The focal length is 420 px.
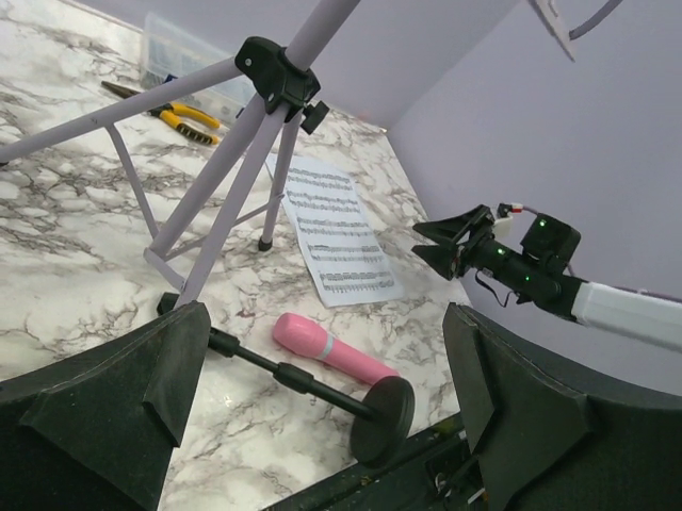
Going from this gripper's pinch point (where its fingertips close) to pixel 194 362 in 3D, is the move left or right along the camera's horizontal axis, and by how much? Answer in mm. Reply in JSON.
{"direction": "left", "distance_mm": 41}

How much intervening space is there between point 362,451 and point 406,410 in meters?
0.074

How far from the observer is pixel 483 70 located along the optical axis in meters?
0.963

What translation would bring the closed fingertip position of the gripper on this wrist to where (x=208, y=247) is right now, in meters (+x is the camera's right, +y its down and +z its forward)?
(-0.094, -0.029, 0.159)

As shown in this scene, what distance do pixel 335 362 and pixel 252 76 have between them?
36.6cm

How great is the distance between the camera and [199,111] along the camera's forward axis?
63.0cm

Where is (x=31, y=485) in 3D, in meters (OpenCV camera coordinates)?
(-0.050, 0.036, 0.066)

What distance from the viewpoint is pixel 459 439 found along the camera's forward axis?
2.149 ft

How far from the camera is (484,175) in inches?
37.68

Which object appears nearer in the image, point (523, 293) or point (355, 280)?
point (523, 293)

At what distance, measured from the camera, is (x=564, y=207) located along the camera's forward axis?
83.7 cm

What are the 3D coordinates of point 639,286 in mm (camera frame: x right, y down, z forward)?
(532, 47, 744)

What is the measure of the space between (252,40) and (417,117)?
877 mm

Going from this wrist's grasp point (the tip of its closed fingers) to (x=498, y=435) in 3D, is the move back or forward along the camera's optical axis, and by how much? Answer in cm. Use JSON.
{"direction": "back", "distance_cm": 5.0}

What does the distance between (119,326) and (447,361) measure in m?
0.544

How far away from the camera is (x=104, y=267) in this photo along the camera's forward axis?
1.406 feet

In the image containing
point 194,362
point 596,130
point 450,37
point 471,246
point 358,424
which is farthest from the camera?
point 450,37

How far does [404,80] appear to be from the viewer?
1001 mm

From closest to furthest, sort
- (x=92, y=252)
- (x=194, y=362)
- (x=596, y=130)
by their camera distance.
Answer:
1. (x=194, y=362)
2. (x=92, y=252)
3. (x=596, y=130)

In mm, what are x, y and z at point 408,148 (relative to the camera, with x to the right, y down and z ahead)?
(169, -296, 1101)

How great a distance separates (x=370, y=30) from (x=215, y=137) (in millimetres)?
428

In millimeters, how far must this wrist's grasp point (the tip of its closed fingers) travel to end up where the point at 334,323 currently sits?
466

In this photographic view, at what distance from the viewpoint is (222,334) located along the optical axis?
439 mm

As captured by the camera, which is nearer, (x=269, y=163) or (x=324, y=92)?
(x=269, y=163)

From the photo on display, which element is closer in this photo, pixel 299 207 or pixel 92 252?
pixel 92 252

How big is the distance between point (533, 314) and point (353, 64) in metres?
0.658

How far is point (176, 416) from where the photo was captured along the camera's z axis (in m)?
0.118
